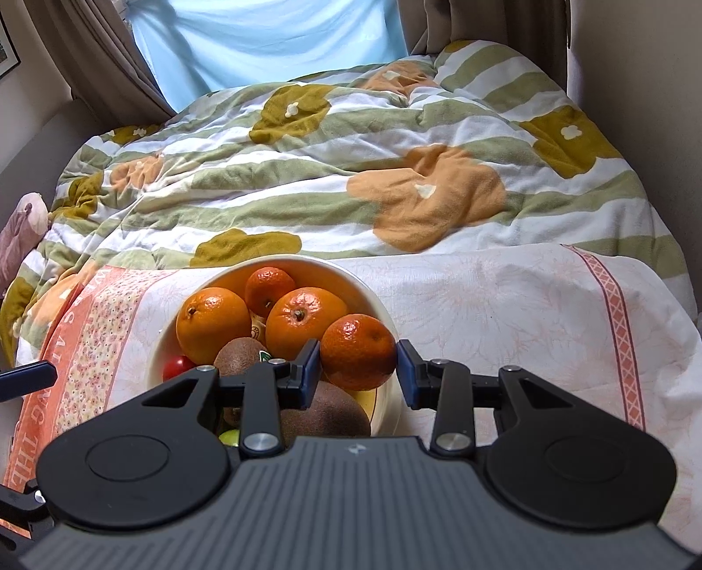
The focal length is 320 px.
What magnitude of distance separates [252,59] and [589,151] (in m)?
1.34

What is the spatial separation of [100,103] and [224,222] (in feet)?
4.19

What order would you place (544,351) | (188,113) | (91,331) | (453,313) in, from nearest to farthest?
(544,351) → (453,313) → (91,331) → (188,113)

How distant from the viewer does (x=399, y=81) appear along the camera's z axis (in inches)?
33.32

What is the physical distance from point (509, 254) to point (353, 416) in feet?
0.62

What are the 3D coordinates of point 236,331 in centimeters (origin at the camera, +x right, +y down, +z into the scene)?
(-8.4, 4.3, 21.7)

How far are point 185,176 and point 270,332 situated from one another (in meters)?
0.80

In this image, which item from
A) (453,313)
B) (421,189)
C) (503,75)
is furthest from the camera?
(503,75)

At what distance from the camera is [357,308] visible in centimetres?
22.4

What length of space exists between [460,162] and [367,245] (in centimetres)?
25.2

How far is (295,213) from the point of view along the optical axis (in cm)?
60.1

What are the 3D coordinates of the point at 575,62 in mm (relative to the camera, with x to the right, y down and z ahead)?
(790, -743, 792)

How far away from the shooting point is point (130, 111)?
3.858ft

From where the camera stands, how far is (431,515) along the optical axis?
0.04 metres

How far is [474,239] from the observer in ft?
1.65

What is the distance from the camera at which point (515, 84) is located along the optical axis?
2.257 ft

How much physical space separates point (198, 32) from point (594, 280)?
162.9 centimetres

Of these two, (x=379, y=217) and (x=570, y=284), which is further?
(x=379, y=217)

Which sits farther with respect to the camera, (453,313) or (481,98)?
(481,98)

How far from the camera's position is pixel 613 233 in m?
0.39

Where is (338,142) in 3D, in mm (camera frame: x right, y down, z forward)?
(-37, -282, 686)

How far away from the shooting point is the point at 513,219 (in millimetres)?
503

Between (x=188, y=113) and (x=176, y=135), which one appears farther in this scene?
(x=188, y=113)
